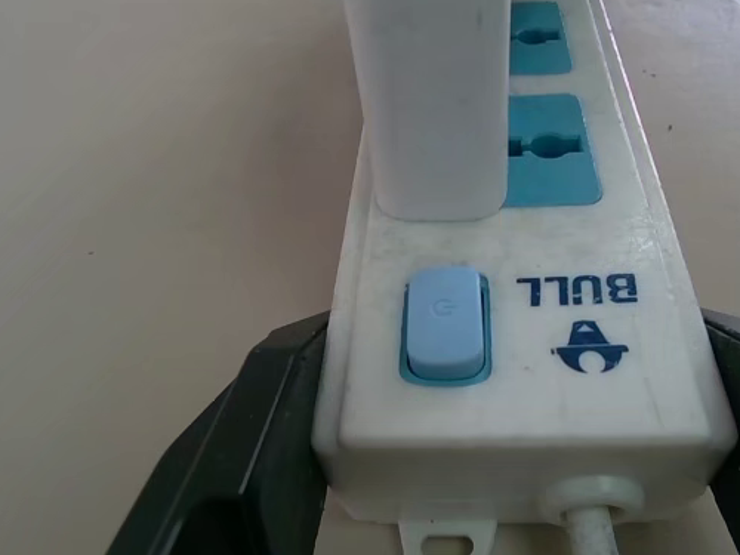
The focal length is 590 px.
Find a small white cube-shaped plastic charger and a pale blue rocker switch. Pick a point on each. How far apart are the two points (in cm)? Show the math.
Small white cube-shaped plastic charger: pixel (424, 77), depth ≈ 8.5 cm
Pale blue rocker switch: pixel (444, 321), depth ≈ 8.5 cm
Difference in the image plane ≈ 3.6 cm
Depth difference = 8.5 − 8.5 = 0.0 cm
Straight-line distance = √(difference in the image plane² + depth difference²) = √(3.6² + 0.0²) = 3.6 cm
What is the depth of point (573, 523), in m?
0.085
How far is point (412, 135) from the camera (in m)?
0.092
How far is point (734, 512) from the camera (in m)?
0.078
